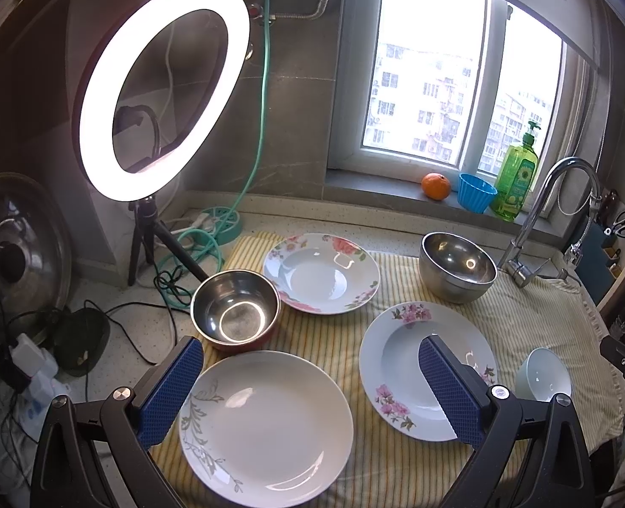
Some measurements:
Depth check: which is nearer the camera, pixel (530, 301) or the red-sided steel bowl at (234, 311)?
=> the red-sided steel bowl at (234, 311)
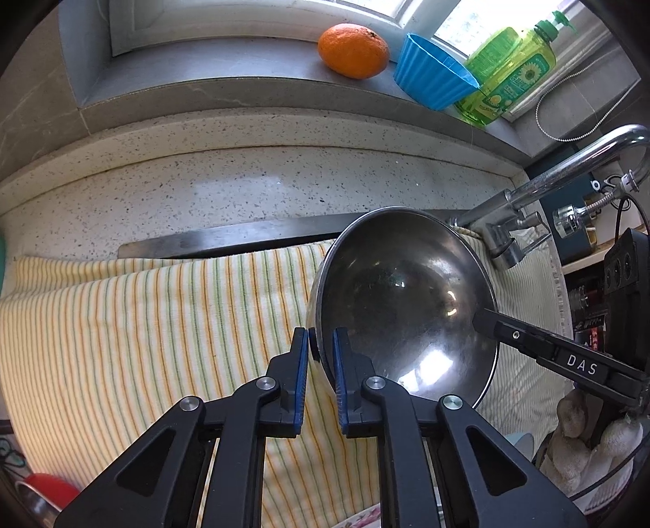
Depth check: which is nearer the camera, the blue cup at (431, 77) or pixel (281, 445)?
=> pixel (281, 445)
